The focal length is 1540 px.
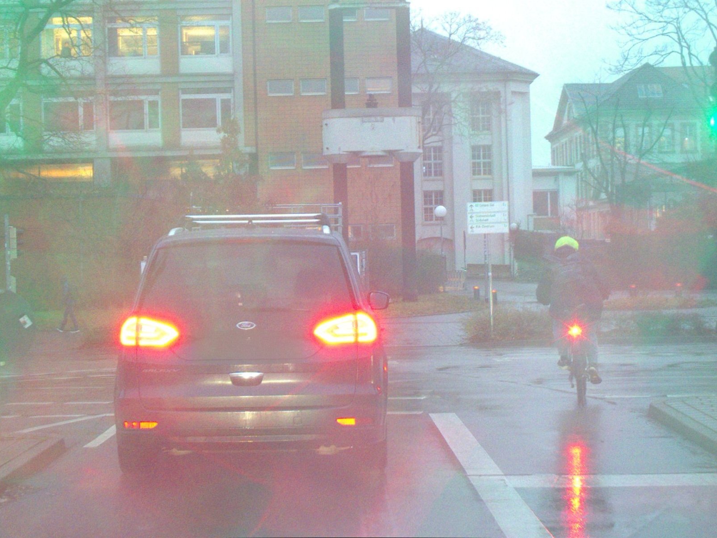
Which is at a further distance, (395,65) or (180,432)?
(395,65)

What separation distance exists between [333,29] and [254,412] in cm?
6770

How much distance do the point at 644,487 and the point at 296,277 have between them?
2.77 meters

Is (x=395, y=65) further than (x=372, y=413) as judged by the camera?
Yes

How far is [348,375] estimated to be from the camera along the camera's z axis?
960 centimetres

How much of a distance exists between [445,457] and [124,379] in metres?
2.06

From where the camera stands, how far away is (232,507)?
9.52m

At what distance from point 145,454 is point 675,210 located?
3891 mm

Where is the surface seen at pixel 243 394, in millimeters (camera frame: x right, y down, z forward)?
(-718, 778, 9563)

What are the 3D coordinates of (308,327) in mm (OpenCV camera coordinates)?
(-315, 366, 9586)

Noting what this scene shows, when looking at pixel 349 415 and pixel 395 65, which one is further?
pixel 395 65

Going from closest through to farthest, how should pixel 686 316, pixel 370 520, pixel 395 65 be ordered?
pixel 370 520
pixel 686 316
pixel 395 65

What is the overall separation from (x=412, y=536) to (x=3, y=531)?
2512 millimetres

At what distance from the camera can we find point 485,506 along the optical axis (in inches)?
370

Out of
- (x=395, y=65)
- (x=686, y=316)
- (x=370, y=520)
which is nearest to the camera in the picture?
(x=370, y=520)

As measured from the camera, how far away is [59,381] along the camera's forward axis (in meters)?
9.61

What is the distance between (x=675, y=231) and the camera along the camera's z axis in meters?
10.4

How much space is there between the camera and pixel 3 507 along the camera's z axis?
30.5 ft

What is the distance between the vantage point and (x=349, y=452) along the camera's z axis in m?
9.55

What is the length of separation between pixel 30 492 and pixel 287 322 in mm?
1956

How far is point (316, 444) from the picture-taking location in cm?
954

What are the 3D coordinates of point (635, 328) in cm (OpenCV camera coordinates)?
(189, 40, 1050)

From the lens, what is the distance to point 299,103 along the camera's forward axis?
75948 millimetres
